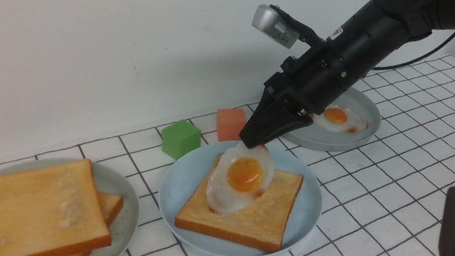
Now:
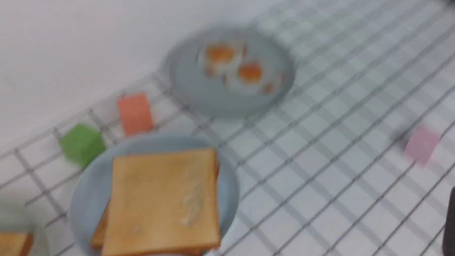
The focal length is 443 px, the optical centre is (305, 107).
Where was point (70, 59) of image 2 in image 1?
[188, 64]
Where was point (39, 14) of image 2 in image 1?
[178, 14]
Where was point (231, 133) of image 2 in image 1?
[314, 159]
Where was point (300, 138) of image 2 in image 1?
[382, 175]
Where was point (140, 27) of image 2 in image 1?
[250, 53]
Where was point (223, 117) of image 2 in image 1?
[308, 144]
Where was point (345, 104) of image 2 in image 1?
[428, 156]
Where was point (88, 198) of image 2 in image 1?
[178, 182]
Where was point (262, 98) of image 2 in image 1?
[347, 136]
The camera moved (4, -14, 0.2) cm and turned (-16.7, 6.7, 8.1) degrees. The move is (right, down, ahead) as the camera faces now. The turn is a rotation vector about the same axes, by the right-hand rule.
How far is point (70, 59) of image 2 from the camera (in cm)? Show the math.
Match in image 1: (188, 64)
Lens distortion: small
With the camera's turn undone = (188, 64) rotated by (16.7, -6.7, -8.1) degrees = (104, -55)
Disparity in y = -55 − 59 = -114 px
Pixels from centre = -55 − 107 = -162 px
Depth = (focal length × move down − pixels from centre × move ahead) ÷ disparity = (443 × (-14) − (-162) × 0.2) ÷ (-114) = (-6202 − (-32.4)) ÷ (-114) = -6169.6 ÷ (-114) = 54.1 cm
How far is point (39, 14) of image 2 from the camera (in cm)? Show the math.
Match in image 1: (178, 14)
Lens distortion: small
With the camera's turn undone = (178, 14) rotated by (16.7, -6.7, -8.1) degrees = (78, -115)
Disparity in y = -115 − 14 = -129 px
Pixels from centre = -115 − 107 = -222 px
Depth = (focal length × move down − pixels from centre × move ahead) ÷ disparity = (443 × (-14) − (-222) × 0.2) ÷ (-129) = (-6202 − (-44.4)) ÷ (-129) = -6157.6 ÷ (-129) = 47.7 cm
